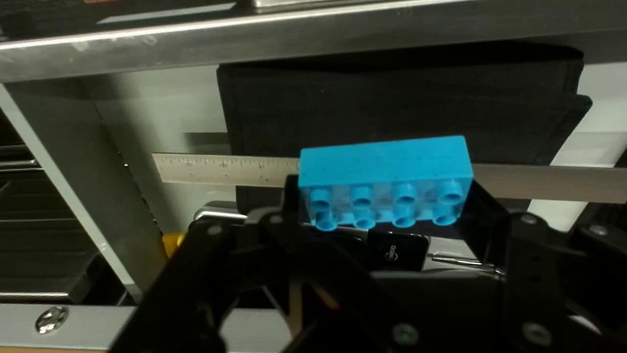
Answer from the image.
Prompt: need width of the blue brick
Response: 3 centimetres

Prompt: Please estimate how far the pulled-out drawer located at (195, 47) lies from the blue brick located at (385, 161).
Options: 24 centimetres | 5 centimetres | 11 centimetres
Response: 11 centimetres

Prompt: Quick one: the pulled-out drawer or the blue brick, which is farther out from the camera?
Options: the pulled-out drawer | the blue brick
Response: the pulled-out drawer

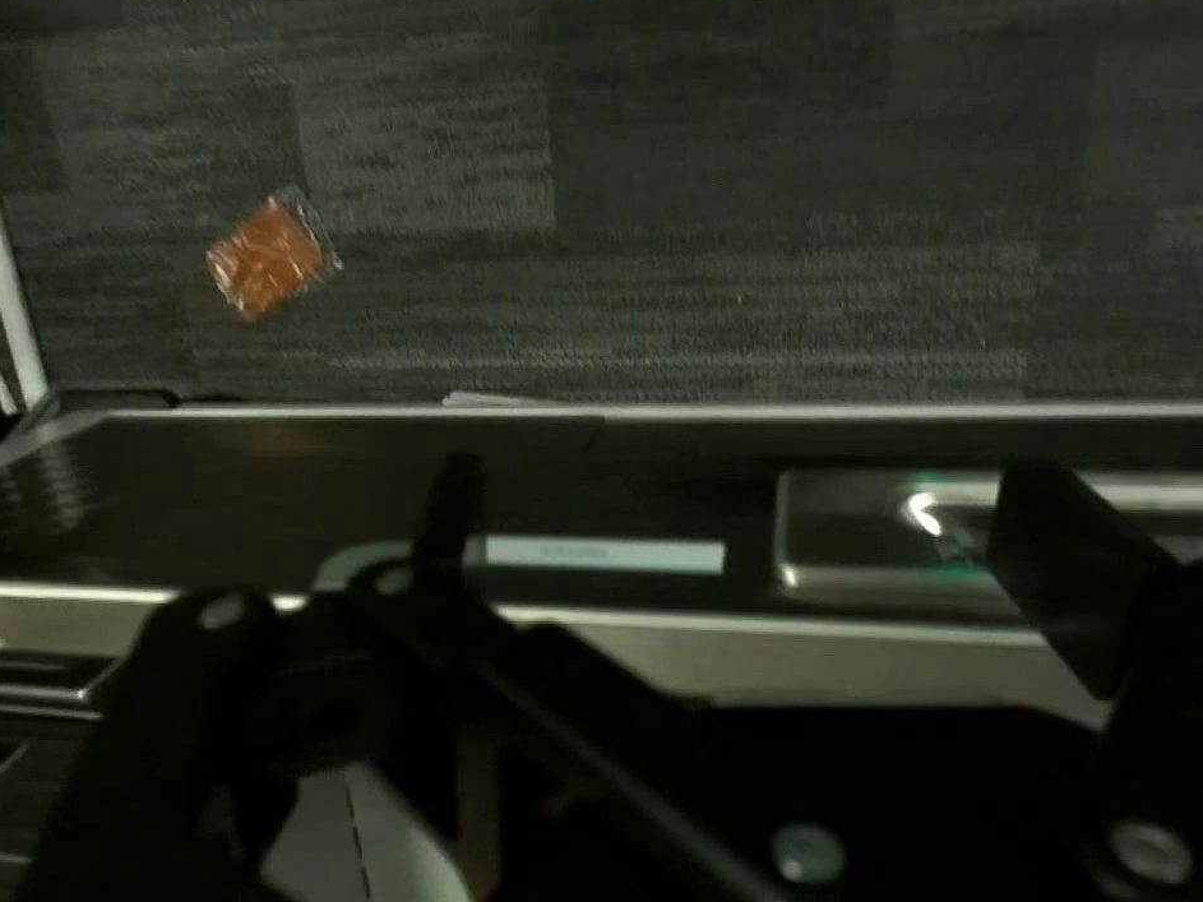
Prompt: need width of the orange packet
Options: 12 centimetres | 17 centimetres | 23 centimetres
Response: 12 centimetres

